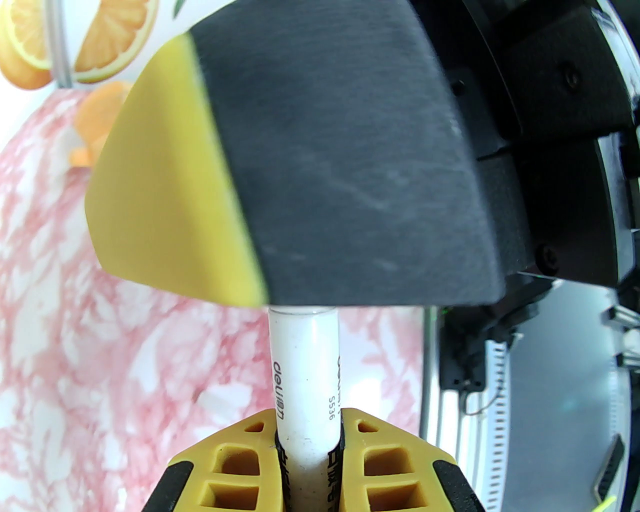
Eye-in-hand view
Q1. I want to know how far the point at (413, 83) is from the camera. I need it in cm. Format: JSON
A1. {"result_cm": 3.6}

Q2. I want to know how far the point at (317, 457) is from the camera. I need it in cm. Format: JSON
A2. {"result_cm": 6.6}

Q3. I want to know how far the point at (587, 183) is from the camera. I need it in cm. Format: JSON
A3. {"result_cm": 3.7}

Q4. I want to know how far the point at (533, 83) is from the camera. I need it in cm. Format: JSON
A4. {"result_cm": 4.0}

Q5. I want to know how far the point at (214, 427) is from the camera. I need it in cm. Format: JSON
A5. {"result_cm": 27.0}

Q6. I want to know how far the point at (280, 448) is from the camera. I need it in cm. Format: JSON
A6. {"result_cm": 6.8}

